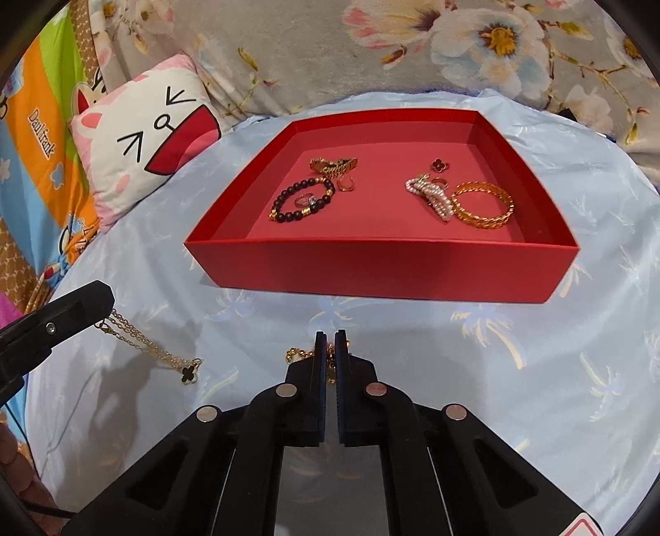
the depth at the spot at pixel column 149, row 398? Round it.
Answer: About 14 cm
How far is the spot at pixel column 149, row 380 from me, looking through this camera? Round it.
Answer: About 14 cm
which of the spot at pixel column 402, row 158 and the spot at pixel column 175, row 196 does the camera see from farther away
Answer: The spot at pixel column 175, row 196
